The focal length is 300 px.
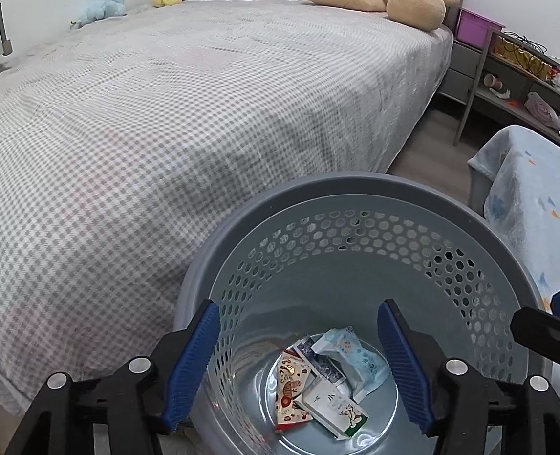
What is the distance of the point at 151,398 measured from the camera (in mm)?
65

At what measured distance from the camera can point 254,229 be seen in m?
0.232

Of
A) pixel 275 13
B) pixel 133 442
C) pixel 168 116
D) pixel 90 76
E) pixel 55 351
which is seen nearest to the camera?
pixel 133 442

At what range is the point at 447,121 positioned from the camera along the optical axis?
52.73 inches

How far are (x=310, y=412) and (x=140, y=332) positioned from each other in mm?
232

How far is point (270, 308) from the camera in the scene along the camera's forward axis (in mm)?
305

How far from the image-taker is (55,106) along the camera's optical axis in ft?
0.821

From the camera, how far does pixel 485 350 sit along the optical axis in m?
0.206

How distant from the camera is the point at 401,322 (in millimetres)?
95

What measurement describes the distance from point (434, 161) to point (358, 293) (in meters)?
0.960

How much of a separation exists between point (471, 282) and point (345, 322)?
18.7 cm

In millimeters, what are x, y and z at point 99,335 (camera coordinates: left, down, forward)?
(127, 73, 174)

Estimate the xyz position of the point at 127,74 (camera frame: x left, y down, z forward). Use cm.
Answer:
(19.6, -19.5, 31.1)

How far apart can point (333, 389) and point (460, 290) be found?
19.8 cm

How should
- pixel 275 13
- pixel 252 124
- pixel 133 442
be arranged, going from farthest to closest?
pixel 275 13
pixel 252 124
pixel 133 442

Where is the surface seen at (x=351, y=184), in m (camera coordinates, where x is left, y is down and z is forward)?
(-0.062, -0.037, 0.254)

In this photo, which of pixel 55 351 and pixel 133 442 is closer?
pixel 133 442

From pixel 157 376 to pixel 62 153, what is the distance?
0.203 metres

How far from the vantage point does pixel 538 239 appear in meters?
0.243

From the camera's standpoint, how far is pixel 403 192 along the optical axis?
249 mm

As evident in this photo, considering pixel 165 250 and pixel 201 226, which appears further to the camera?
pixel 201 226

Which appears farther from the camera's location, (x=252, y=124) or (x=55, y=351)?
(x=252, y=124)

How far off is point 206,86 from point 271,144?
0.293 feet
